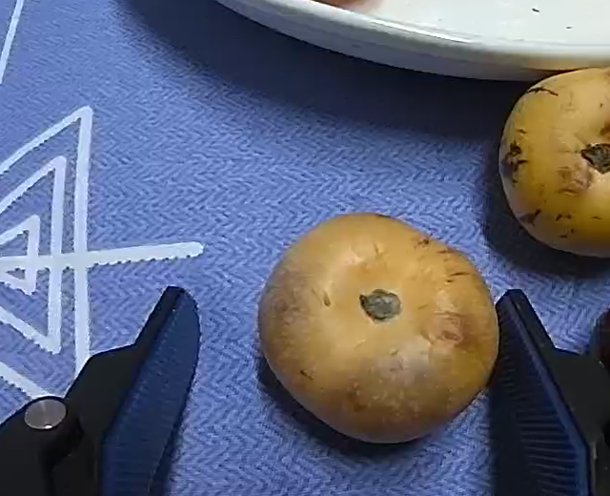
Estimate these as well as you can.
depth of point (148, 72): 16.5 cm
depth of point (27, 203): 14.2 cm
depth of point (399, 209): 14.2 cm
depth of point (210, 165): 14.8 cm
